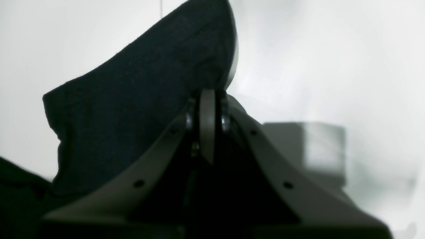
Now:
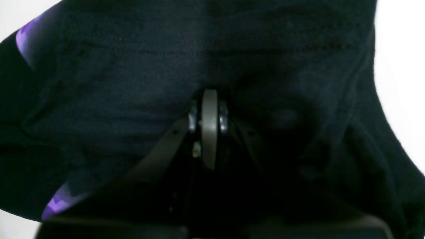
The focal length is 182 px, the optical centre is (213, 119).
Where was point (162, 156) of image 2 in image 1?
on the gripper
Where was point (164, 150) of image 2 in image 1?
on the gripper
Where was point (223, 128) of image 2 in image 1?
moved
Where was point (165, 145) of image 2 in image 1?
on the gripper
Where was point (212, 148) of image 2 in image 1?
moved
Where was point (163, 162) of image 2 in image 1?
on the gripper
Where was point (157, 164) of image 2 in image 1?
on the gripper
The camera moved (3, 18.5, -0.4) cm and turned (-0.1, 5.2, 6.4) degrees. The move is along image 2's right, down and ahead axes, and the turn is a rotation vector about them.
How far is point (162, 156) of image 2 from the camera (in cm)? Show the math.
Match in image 1: it moves with the camera, so can't triangulate
Estimated depth ≈ 6.9 cm
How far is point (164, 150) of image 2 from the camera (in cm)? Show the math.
Match in image 1: it moves with the camera, so can't triangulate
Estimated depth ≈ 7.2 cm
